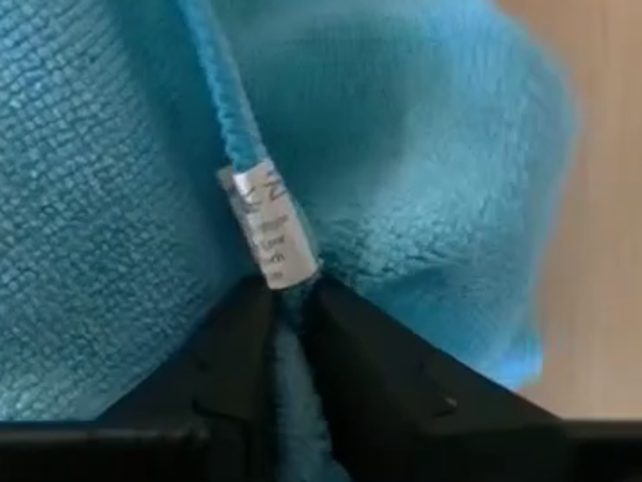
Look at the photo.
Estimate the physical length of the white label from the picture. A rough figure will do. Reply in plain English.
It's 2 cm long.

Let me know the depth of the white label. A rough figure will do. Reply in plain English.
It's 10 cm away.

